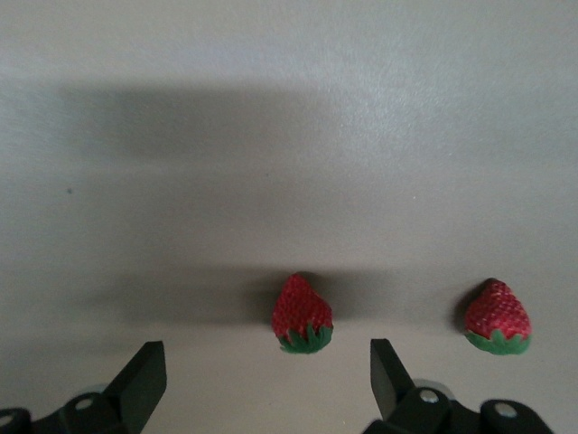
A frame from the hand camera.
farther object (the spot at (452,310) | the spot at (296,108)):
The spot at (452,310).
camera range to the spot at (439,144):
0.17 m.
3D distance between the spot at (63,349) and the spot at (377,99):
0.22 m.
